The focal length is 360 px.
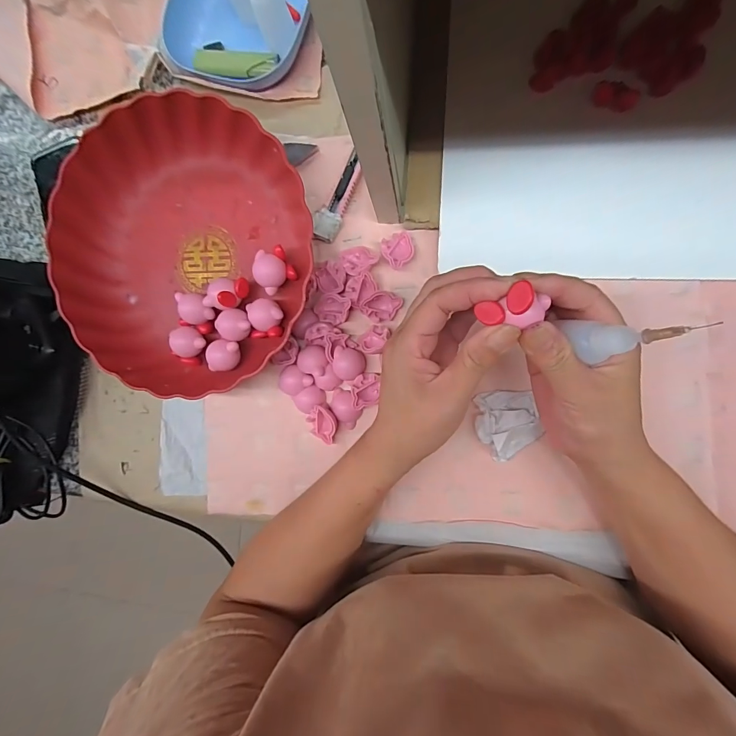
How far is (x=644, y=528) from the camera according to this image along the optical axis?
0.790 ft

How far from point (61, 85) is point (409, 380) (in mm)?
519

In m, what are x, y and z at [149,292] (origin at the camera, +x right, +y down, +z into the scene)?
(-0.222, -0.077, 0.370)

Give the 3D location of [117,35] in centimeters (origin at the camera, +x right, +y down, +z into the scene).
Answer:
(-26.5, -35.1, 38.3)

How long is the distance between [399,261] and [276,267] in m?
0.108

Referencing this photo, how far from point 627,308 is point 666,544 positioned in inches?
7.19

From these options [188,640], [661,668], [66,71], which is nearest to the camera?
[661,668]

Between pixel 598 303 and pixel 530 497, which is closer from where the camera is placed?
pixel 598 303

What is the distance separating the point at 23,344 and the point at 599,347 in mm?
491

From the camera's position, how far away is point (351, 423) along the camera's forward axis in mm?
328

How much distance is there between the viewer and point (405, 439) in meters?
0.230

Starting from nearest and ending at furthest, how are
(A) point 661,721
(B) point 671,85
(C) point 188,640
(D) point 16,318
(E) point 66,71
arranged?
(A) point 661,721 → (C) point 188,640 → (B) point 671,85 → (D) point 16,318 → (E) point 66,71

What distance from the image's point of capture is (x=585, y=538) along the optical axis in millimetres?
293

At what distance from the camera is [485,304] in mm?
201

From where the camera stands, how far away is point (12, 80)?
0.413 metres

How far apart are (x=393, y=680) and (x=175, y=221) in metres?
0.398

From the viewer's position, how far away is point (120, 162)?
0.335 metres

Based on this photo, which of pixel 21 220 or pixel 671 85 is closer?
pixel 671 85

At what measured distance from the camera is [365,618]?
23.0 centimetres

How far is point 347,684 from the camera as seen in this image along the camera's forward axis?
192mm

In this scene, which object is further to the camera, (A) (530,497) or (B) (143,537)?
(B) (143,537)

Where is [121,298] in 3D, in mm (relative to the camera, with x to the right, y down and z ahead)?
(-247, -69, 363)

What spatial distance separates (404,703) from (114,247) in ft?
1.411
